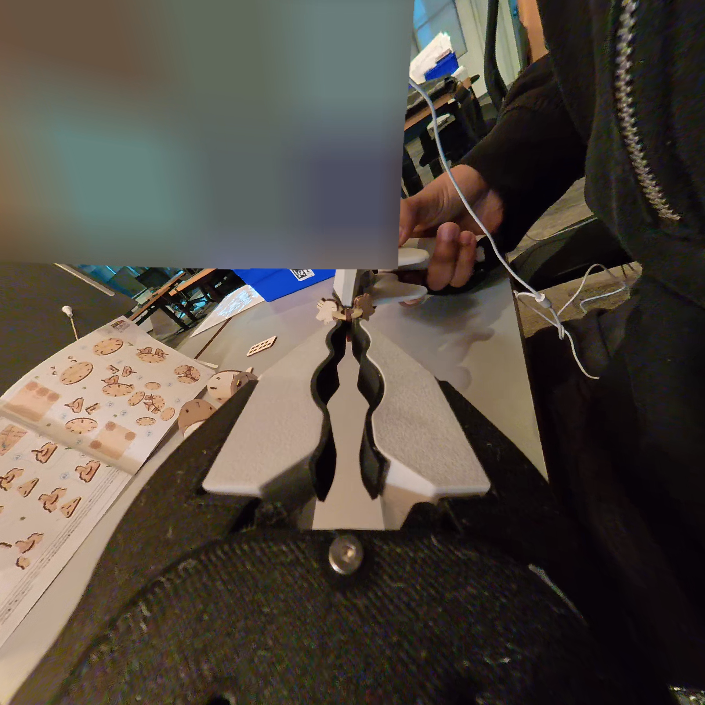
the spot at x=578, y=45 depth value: 168 mm
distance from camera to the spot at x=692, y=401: 121 mm
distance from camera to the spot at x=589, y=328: 264 mm
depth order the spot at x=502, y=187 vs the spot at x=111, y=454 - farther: the spot at x=111, y=454
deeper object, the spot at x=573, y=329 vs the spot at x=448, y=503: the spot at x=573, y=329
